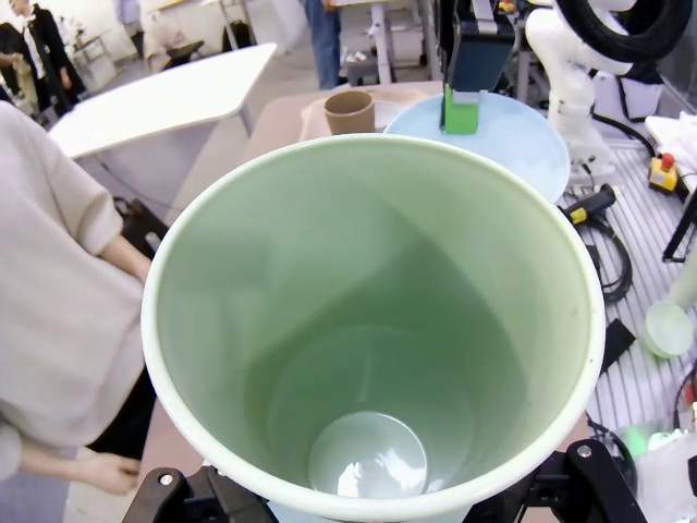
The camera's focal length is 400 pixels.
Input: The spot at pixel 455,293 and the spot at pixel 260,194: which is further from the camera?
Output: spot at pixel 455,293
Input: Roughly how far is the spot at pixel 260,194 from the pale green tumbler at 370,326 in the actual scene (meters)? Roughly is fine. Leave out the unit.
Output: 0.07
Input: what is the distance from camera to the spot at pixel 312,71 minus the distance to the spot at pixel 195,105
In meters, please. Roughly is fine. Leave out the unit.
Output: 2.03
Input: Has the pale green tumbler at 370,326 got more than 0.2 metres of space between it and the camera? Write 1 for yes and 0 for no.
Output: 0
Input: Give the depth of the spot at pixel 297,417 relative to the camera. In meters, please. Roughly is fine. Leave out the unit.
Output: 0.16
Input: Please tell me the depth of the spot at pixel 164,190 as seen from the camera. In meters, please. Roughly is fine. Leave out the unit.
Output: 2.32
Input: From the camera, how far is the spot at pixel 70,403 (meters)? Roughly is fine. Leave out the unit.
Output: 0.47
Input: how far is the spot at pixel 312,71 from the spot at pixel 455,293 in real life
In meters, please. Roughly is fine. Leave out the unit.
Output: 3.57
